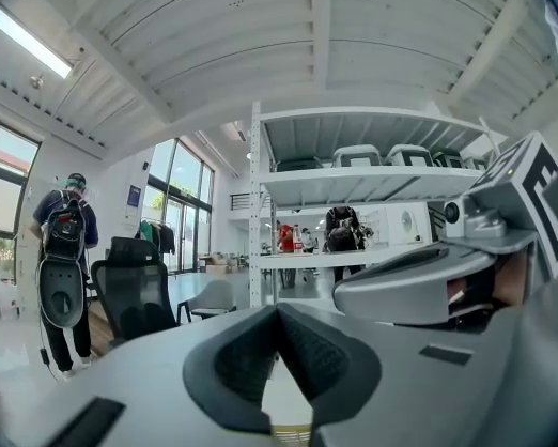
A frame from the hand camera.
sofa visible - no
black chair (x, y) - x=134, y=301
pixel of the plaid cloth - not found
